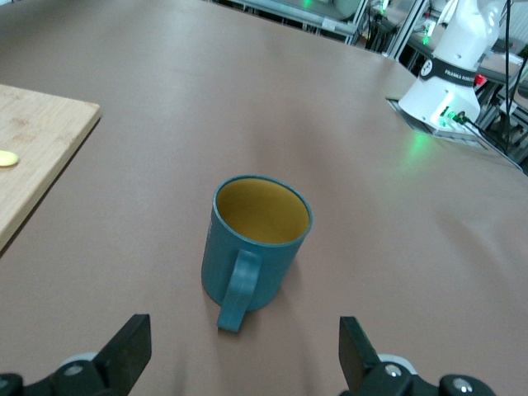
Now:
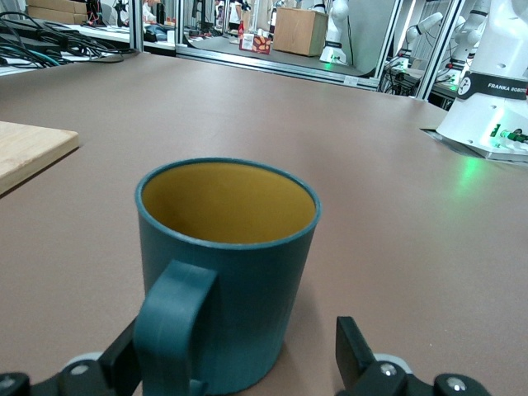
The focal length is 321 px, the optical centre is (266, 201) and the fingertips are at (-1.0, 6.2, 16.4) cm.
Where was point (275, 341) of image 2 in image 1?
[276, 285]
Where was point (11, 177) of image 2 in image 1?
[65, 156]
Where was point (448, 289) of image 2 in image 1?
[382, 249]
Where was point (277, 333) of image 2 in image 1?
[281, 281]
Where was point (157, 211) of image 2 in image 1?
[223, 215]
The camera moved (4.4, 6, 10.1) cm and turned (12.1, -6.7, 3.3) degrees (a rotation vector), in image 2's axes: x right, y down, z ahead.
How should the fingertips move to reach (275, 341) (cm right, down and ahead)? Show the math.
Match in image 1: (276, 285)
Lens distortion: small
Corrected for the turn = (276, 285) rotated by (-12.1, 6.7, -3.3) degrees = (324, 363)
Shift in x = 324 - 275 = 49 px
Pixels from centre = 324 - 266 = 58 px
Depth = (focal length * move right - pixels from centre * move ahead) / shift = (321 * 4.4 - 58 * 10.1) / 49 = (1412.4 - 585.8) / 49 = 826.6 / 49 = 16.9 cm
Right of the camera = (x - centre x) * depth / focal length = (275 - 266) * 16.9 / 321 = 0.5 cm
Down from the camera = (y - centre y) * depth / focal length = (341 - 201) * 16.9 / 321 = 7.4 cm
From the fingertips = (right, down, depth) - fingertips = (0.5, 7.4, 16.9) - (-1.0, 6.2, 16.4) = (1.5, 1.2, 0.5) cm
If I closed now, would that point be between the fingertips? maybe
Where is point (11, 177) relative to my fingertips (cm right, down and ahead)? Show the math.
Match in image 1: (65, 156)
Lens distortion: small
Corrected for the turn = (65, 156) rotated by (-12.1, 6.7, -3.3) degrees = (114, 235)
Shift in x = 114 - 11 = 103 px
Pixels from centre = 114 - 266 = -152 px
Depth = (focal length * move right - pixels from centre * move ahead) / shift = (321 * 4.4 - (-152) * 10.1) / 103 = (1412.4 - (-1535.2)) / 103 = 2947.6 / 103 = 28.6 cm
Right of the camera: about -23.0 cm
Down from the camera: about -2.1 cm
From the fingertips = (right, down, depth) - fingertips = (-23.0, -2.1, 28.6) - (-1.0, 6.2, 16.4) = (-22.0, -8.3, 12.2) cm
If I closed now, would that point be between the fingertips? no
